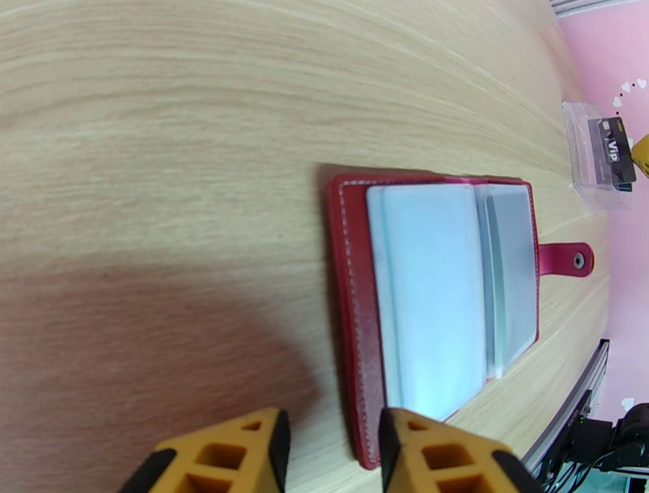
Query: Range to the spot at pixel (x=135, y=130)?
a. 72 millimeters
b. 140 millimeters
c. 273 millimeters
Result: a.
Query: what is distance of the spot at pixel (x=246, y=98) to the camera
a. 89 millimeters
b. 173 millimeters
Result: a.
Query: From the camera's viewpoint, is the spot at pixel (x=561, y=225) closer in than the spot at pixel (x=330, y=287)?
a. Yes
b. No
Result: b.
Query: Give me the depth of the spot at pixel (x=221, y=126).
a. 85 millimeters
b. 184 millimeters
c. 399 millimeters
Result: a.
Query: Work out how far the spot at pixel (x=333, y=307) is from the camera's viewpoint.
a. 58 millimeters
b. 104 millimeters
c. 188 millimeters
d. 32 millimeters
Result: b.
Query: Tell me how far into the scene the spot at pixel (x=349, y=418) sits, measured from the camera.
a. 226 millimeters
b. 108 millimeters
Result: b.
